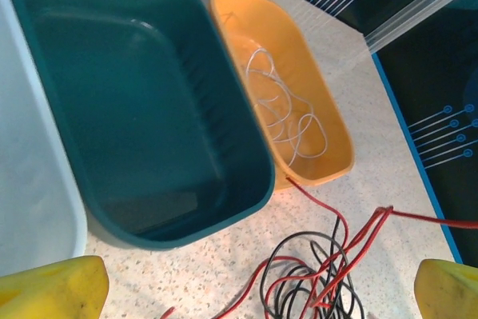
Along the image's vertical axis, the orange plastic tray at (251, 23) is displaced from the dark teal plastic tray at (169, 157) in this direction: up.
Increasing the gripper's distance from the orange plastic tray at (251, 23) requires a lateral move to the right.
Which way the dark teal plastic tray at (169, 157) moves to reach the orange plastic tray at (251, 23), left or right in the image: right.
